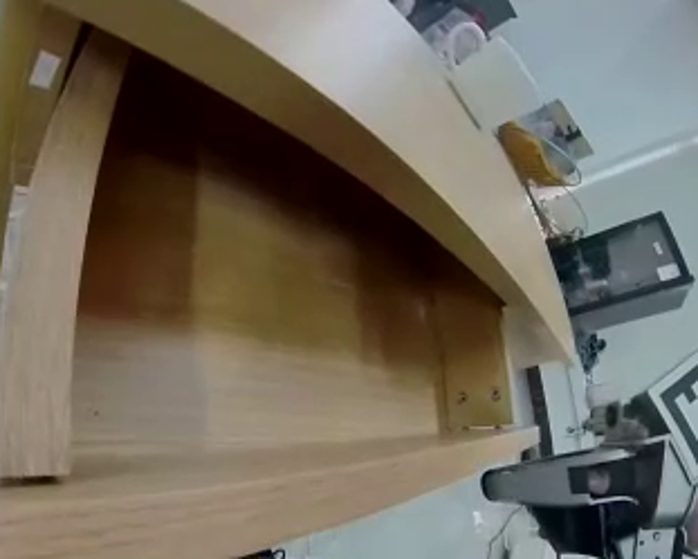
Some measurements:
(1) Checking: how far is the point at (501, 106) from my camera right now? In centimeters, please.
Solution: 42
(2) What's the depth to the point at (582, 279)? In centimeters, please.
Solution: 179
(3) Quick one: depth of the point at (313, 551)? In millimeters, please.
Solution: 510
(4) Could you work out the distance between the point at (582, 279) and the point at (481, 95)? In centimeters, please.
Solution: 177
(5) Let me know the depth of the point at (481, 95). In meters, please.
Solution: 0.43
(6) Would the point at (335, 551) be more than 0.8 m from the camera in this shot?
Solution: Nope.
